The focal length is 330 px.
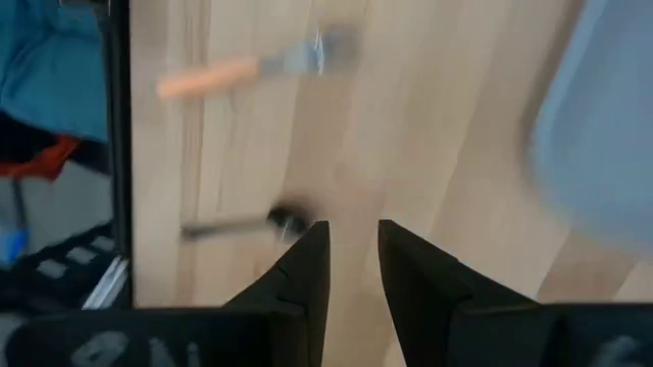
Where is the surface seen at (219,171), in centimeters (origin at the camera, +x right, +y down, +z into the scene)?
(-10.9, -1.3, 33.5)

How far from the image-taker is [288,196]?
0.317m

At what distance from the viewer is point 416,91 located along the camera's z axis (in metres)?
0.254

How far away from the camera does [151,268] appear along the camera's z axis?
41.1 centimetres

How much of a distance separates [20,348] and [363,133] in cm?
25.7

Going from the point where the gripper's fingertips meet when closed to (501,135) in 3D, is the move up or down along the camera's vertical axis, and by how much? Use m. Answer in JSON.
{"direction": "up", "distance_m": 0.055}

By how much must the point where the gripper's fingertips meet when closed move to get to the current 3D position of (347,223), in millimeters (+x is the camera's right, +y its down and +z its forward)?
(7, 17, 196)

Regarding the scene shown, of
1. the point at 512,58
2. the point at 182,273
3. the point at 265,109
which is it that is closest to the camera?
the point at 512,58

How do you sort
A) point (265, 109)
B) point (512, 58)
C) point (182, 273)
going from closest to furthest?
point (512, 58), point (265, 109), point (182, 273)

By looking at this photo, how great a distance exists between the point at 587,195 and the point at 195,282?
393mm

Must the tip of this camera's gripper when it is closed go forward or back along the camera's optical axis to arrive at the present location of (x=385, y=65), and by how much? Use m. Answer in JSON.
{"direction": "forward", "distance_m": 0.147}

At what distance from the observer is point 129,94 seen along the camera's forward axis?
34.6 cm

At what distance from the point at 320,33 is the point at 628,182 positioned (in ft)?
0.809

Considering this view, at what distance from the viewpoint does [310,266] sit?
0.242 ft

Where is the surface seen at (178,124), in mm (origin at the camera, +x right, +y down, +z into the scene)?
(-153, -61, 336)

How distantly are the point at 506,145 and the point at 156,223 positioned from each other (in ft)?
1.215

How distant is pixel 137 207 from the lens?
0.389 metres

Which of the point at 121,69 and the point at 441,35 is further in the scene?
the point at 121,69

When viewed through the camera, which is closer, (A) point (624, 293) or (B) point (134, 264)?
(A) point (624, 293)

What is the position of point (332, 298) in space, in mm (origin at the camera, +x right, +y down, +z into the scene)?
(4, 115, 334)

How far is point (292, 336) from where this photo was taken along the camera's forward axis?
46mm

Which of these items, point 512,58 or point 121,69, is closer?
point 512,58

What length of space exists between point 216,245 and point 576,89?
349 millimetres

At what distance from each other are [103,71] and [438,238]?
1.202ft

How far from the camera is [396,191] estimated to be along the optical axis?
281 millimetres

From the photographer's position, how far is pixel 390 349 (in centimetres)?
32.8

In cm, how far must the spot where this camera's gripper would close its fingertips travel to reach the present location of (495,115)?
18.6
